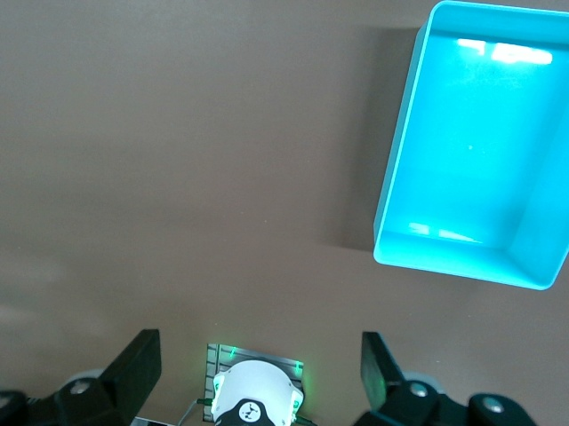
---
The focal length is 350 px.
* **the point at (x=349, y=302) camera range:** 62.3 cm
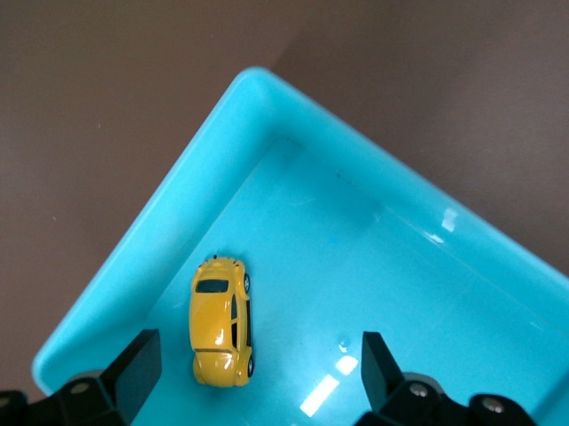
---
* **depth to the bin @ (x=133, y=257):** 23.1 cm
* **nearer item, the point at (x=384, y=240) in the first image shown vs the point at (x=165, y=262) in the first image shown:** the point at (x=384, y=240) in the first image shown
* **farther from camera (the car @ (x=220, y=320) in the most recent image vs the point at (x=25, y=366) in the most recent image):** the point at (x=25, y=366) in the most recent image
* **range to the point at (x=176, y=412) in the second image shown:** 25.9 cm
